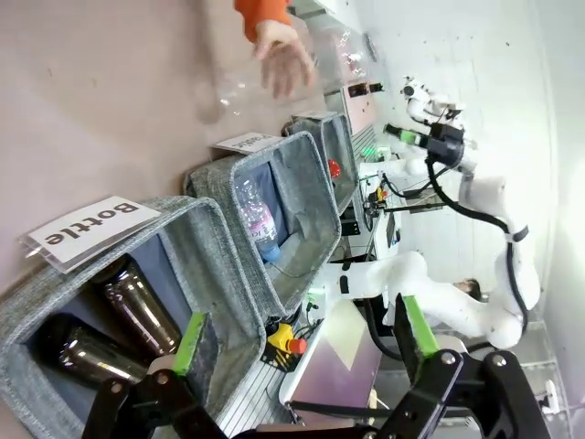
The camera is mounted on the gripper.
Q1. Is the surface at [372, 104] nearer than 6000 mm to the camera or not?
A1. yes

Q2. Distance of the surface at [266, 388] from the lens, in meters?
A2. The distance from the camera to the surface at [266, 388] is 0.811 m.

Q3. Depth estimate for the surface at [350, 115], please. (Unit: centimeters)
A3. From the viewpoint of this photo, the surface at [350, 115] is 181.4 cm away.

